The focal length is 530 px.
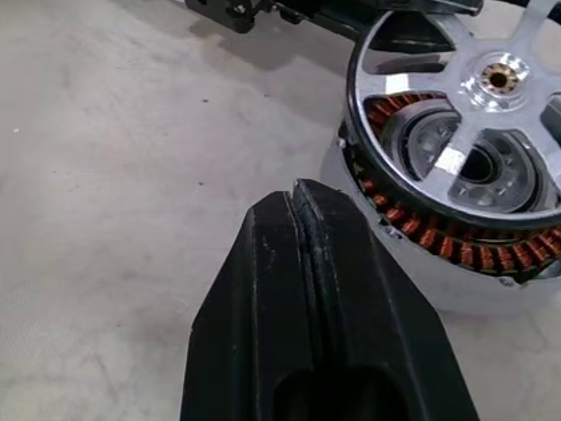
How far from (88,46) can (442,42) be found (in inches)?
5.86

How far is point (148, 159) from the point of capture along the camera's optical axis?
0.19 metres

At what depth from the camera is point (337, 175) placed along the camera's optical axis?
0.581ft

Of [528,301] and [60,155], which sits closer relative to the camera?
[528,301]

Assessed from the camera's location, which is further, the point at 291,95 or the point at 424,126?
the point at 291,95

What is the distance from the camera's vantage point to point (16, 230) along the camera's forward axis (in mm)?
168

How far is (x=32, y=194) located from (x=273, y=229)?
0.428 ft

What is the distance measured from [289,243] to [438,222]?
0.09 metres

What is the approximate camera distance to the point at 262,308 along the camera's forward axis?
65mm

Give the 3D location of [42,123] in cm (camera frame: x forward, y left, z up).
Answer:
(19.3, 9.2, 3.3)

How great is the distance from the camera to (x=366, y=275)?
6.9 cm

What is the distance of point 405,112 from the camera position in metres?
0.17

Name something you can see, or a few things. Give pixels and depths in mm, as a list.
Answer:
- spoked rotor (500, 95): 145 mm
- motor housing (466, 292): 153 mm

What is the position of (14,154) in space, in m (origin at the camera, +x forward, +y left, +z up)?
(0.185, 0.098, 0.021)

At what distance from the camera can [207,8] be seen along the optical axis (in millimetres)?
182

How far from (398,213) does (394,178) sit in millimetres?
15

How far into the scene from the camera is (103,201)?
17.8 centimetres

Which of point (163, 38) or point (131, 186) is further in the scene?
point (163, 38)
